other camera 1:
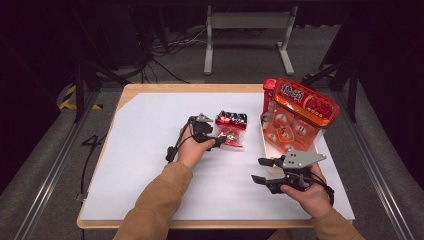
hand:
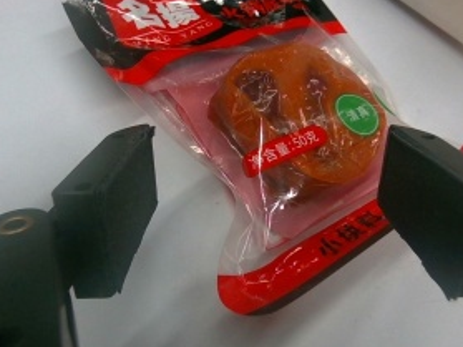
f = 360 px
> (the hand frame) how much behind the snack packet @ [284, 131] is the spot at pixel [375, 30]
Around 7 cm, I think.
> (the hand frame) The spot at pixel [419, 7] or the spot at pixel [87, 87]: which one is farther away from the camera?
The spot at pixel [419, 7] is further.
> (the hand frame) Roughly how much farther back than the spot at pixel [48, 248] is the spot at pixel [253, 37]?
Looks like 8 cm.
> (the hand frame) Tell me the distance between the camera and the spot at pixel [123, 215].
The camera is 8 cm from the spot at pixel [123, 215].
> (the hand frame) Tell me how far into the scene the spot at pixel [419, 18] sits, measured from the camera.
Roughly 19 cm from the viewpoint.
